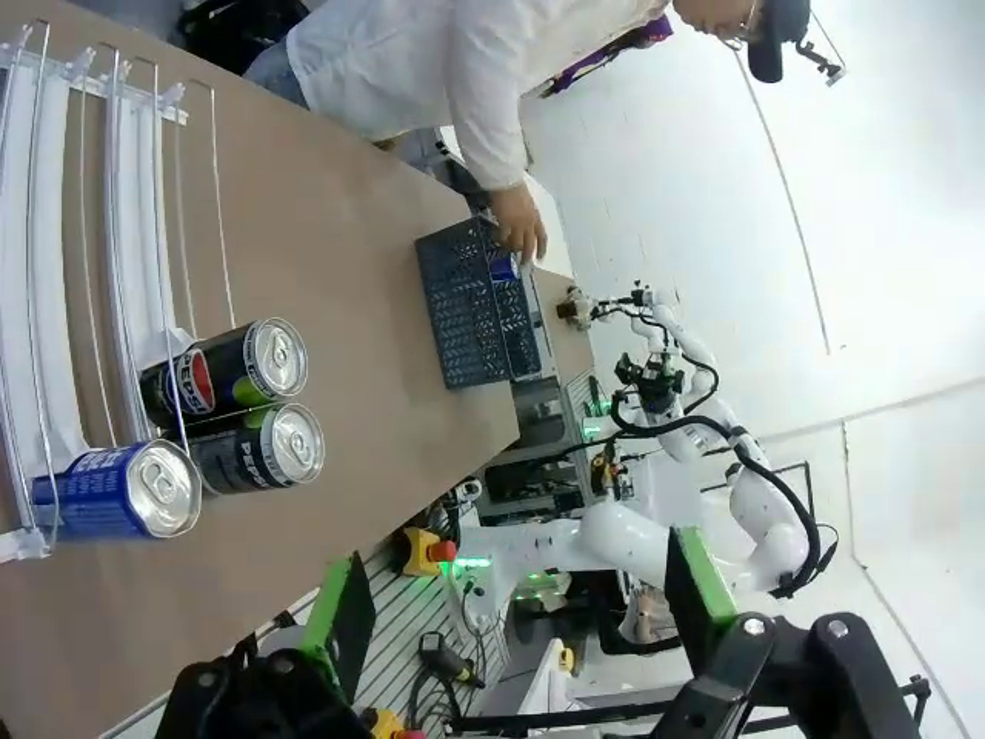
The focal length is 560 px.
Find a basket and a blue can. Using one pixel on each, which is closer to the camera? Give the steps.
Basket: at (470, 307), depth ≈ 95.2 cm
Blue can: at (116, 488), depth ≈ 23.2 cm
Comparison: 23.2 < 95.2
Answer: blue can
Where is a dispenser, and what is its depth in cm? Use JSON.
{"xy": [94, 231], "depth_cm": 35.1}
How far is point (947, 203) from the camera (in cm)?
324.6
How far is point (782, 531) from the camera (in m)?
0.903
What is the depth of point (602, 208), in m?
4.342
